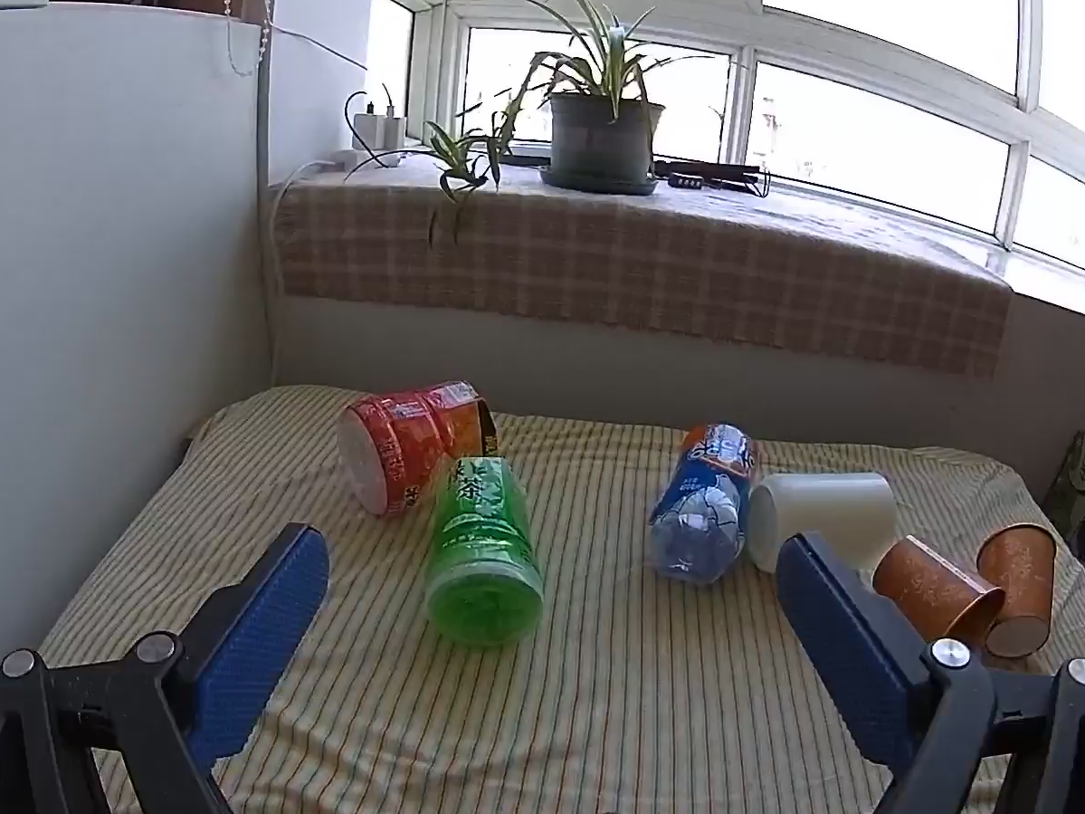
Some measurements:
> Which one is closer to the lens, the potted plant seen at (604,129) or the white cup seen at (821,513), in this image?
The white cup.
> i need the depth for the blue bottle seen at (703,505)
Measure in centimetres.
32.2 cm.
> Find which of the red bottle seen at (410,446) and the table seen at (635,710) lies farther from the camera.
The red bottle.
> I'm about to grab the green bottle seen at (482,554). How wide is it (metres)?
0.056 m.
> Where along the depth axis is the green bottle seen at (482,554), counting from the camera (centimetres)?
27.8 cm.
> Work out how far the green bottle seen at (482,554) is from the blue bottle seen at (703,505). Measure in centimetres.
13.6 cm.
